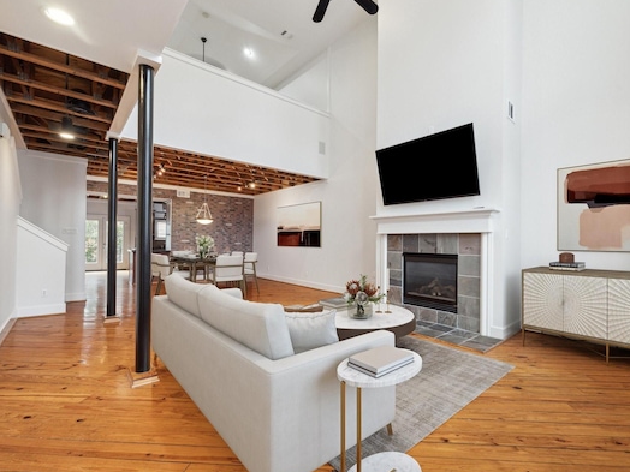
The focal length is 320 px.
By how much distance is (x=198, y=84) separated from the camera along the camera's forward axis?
5.08 metres

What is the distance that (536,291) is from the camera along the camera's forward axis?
10.4ft

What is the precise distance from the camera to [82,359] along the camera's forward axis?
3.08 meters

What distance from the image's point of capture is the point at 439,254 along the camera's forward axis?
4.07 meters

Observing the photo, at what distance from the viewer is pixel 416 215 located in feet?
13.6

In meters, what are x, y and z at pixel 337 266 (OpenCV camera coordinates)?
(0.50, 0.64, 6.71)

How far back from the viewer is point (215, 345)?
1.74 m

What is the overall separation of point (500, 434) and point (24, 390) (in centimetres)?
330

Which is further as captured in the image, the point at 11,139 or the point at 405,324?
the point at 11,139

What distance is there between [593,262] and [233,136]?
5.30 m

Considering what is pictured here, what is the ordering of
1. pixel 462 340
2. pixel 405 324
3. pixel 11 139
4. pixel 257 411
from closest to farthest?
1. pixel 257 411
2. pixel 405 324
3. pixel 462 340
4. pixel 11 139

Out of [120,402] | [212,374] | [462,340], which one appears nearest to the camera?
[212,374]

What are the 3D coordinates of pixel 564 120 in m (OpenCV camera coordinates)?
(2.91, -1.34, 3.50)

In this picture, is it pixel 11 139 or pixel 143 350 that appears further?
pixel 11 139

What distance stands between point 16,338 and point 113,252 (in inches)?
53.9

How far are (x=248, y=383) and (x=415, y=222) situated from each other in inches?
134

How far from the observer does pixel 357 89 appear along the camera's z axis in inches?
245

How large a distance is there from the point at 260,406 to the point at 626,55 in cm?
462

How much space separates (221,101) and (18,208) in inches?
128

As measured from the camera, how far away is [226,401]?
1.62 metres

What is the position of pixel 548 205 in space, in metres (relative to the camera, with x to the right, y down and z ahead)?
(2.82, -0.36, 3.62)

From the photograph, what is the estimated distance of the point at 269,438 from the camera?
50.5 inches

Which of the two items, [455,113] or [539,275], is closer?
[539,275]
